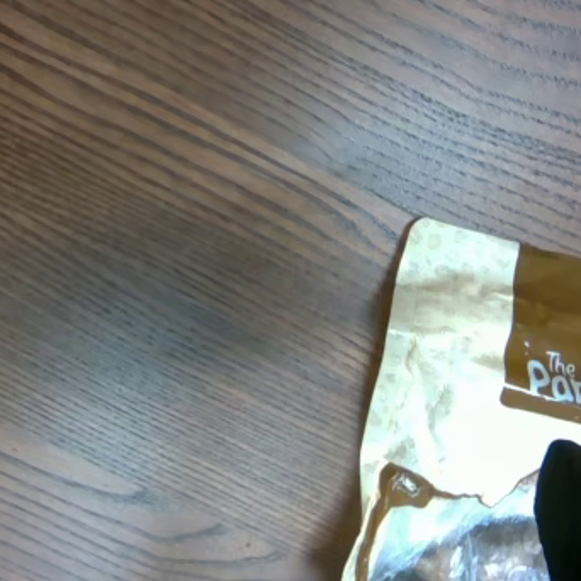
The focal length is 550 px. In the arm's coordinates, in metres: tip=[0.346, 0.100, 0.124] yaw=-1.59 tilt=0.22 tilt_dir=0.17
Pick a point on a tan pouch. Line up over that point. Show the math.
Tan pouch: at (547, 386)
Going straight down, the gripper lands at: (247, 281)
Error right in the image ≈ 0.111 m
Error up in the image ≈ -0.031 m
Image right, in the arm's axes = (cos(yaw), sin(yaw)) = (cos(-1.59), sin(-1.59)) = (-0.019, -1.000)
Image up, in the arm's axes = (-sin(yaw), cos(yaw)) = (1.000, -0.019)
Move = error right · image right + error up · image up = 0.111 · (-0.019, -1.000) + (-0.031) · (1.000, -0.019) = (-0.033, -0.110) m
New position = tip + move = (0.346, 0.100) + (-0.033, -0.110) = (0.313, -0.010) m
Length of the move = √((-0.033)² + (-0.110)²) = 0.115 m
Lined up before the move (within 0.02 m)? 0.115 ≥ 0.02, so no
